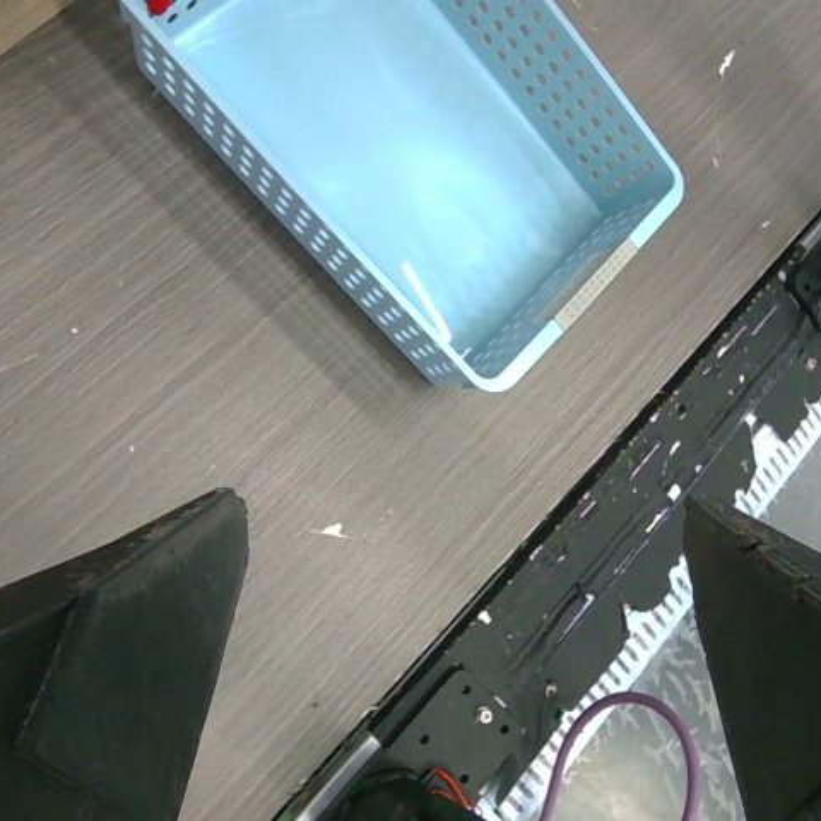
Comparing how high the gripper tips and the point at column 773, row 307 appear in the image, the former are lower.
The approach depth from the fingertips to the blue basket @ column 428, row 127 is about 39.3 cm.
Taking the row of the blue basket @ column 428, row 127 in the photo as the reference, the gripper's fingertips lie below it.
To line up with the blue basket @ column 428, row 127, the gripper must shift left.
